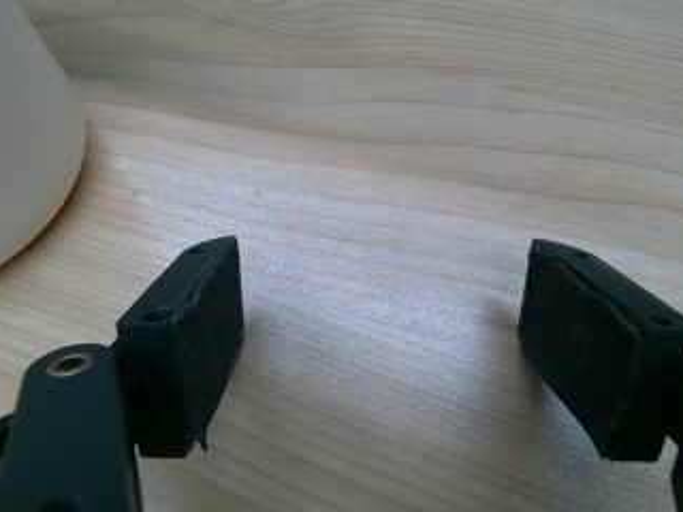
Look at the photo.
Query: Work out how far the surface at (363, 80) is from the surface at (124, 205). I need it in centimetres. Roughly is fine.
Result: About 8 cm
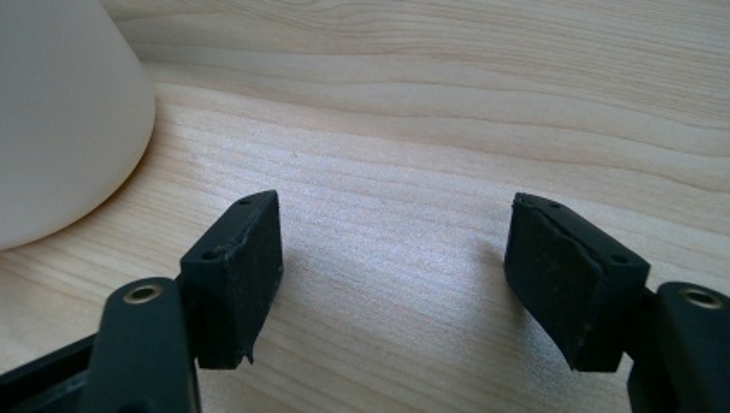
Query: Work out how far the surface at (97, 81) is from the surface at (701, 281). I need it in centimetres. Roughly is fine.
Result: About 17 cm
